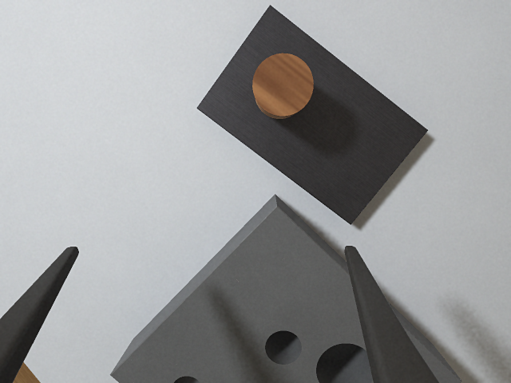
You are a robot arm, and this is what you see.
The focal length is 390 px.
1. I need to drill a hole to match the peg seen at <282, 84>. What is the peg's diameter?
2.8 centimetres.
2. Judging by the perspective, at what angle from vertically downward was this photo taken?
9°.
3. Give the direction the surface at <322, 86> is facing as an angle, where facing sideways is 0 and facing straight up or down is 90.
90°.
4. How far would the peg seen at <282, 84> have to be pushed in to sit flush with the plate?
3.7 centimetres.
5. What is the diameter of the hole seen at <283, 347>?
2.0 centimetres.
